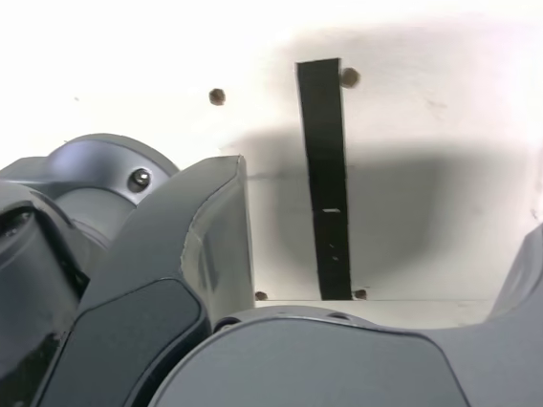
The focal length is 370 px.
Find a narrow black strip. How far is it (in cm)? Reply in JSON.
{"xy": [316, 76], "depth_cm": 17.5}
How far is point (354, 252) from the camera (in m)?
0.220
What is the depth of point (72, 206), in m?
0.181
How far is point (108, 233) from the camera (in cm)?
17.4
